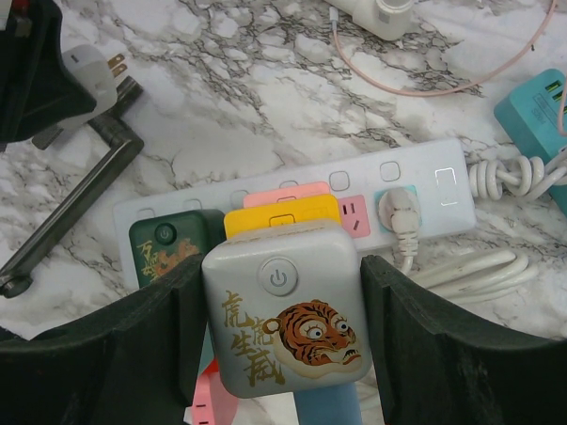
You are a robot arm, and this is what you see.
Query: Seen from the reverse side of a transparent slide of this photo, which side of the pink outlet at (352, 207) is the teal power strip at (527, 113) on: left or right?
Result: left
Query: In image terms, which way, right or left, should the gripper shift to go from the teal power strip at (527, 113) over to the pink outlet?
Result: left
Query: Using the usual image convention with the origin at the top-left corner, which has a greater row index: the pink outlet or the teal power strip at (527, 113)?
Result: the pink outlet
